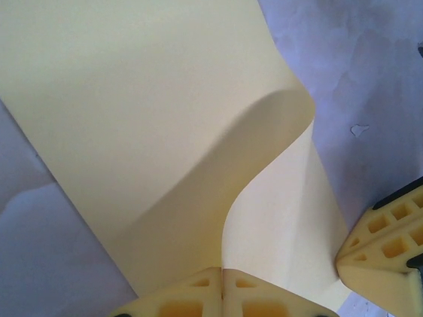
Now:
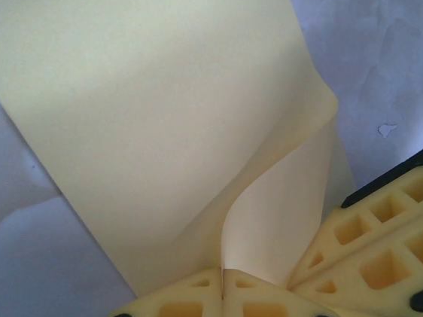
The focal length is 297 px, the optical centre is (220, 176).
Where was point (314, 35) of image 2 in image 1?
[288, 43]
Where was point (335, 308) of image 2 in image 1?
moved
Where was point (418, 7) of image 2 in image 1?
[388, 19]
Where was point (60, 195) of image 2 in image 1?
[53, 182]
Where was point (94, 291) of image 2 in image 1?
[83, 268]
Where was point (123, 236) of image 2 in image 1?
[109, 220]
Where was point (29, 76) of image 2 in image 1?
[28, 78]
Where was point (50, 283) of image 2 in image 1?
[43, 260]
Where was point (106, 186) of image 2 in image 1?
[94, 175]
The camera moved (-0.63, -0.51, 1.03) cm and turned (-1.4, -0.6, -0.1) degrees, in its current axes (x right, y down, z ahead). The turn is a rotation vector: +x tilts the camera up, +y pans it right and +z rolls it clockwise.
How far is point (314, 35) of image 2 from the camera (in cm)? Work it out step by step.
In image 1: (288, 43)
Lens distortion: small
With the camera's turn undone = (288, 43) rotated by (1.4, 0.6, 0.1) degrees = (292, 34)
Parallax in x = 292 - 314 = -22 px
Pixels from centre = 292 - 220 = 72 px
Depth = (focal length * move right - pixels from centre * move ahead) / parallax = (297 * (-0.63) - 72 * 1.03) / (-22) = (-187.11 - 74.16) / (-22) = -261.27 / (-22) = 11.9 cm
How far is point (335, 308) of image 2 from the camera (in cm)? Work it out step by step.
In image 1: it moved, so can't triangulate
Estimated depth: about 7.5 cm
